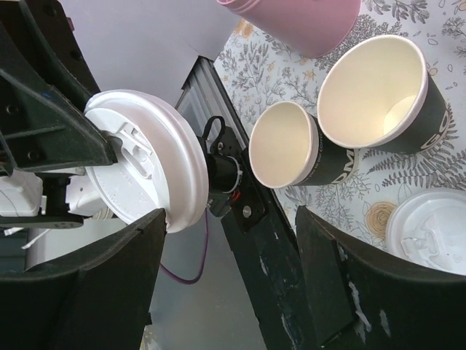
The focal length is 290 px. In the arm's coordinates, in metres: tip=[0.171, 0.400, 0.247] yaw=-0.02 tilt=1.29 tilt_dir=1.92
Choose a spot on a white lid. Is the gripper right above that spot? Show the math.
White lid: pixel (426, 232)
Where the gripper would land: (399, 230)
Offset right in the image: about 0.022 m
Offset up in the image: about -0.003 m
Image right, in the arm's axes = (cos(yaw), sin(yaw)) = (cos(-0.02), sin(-0.02)) = (1.000, -0.020)
Image up, in the arm's axes = (-sin(yaw), cos(yaw)) = (0.020, 1.000)
Move = offset right * image right + offset up * image up = 0.022 * (1.000, -0.020) + (-0.003) * (0.020, 1.000) = (0.022, -0.003) m
Goal = tip + move = (0.171, 0.400) + (0.022, -0.003) = (0.193, 0.397) m
Distance to move = sqrt(0.022^2 + (-0.003)^2) = 0.022 m
Lined up (within 0.02 m)? 0.022 >= 0.02, so no
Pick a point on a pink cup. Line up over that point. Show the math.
Pink cup: pixel (313, 27)
Where the gripper would land: (399, 230)
Offset right in the image: about -0.050 m
Offset up in the image: about 0.246 m
Image right, in the arm's axes = (cos(yaw), sin(yaw)) = (cos(-0.02), sin(-0.02)) = (1.000, -0.020)
Image up, in the arm's axes = (-sin(yaw), cos(yaw)) = (0.020, 1.000)
Move = offset right * image right + offset up * image up = -0.050 * (1.000, -0.020) + 0.246 * (0.020, 1.000) = (-0.045, 0.247) m
Goal = tip + move = (0.171, 0.400) + (-0.045, 0.247) = (0.126, 0.647) m
Distance to move = sqrt((-0.045)^2 + 0.247^2) = 0.251 m
Lined up already (within 0.02 m)? 0.251 >= 0.02, so no
